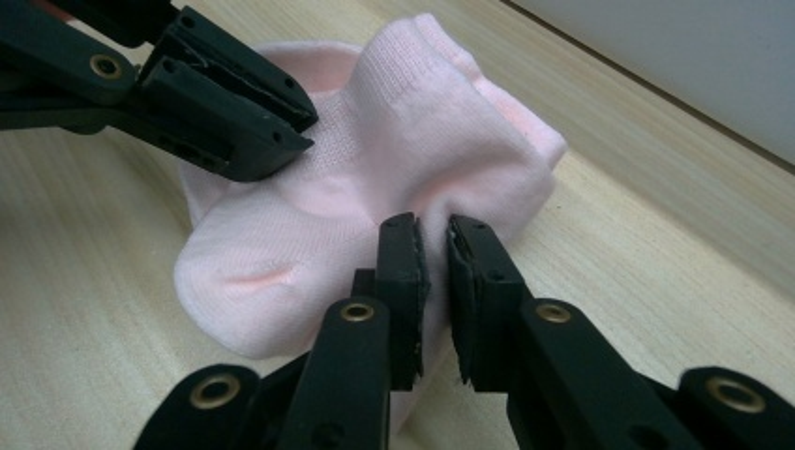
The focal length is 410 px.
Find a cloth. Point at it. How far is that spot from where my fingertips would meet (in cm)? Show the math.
Where the fingertips would meet: at (429, 248), depth ~ 11.2 cm
Cloth: at (434, 149), depth ~ 8.6 cm
Ahead = object depth - fingertip depth = 8.6 - 11.2 = -2.6 cm
Right of the fingertips ~ -0.1 cm
Down from the fingertips ~ -2.2 cm
Straight-line distance = sqrt(ahead**2 + right**2 + down**2) = sqrt((-2.6)**2 + (-0.1)**2 + (-2.2)**2) = 3.4 cm
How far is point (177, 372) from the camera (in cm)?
10.7
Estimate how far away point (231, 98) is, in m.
0.093
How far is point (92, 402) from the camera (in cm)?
10.4
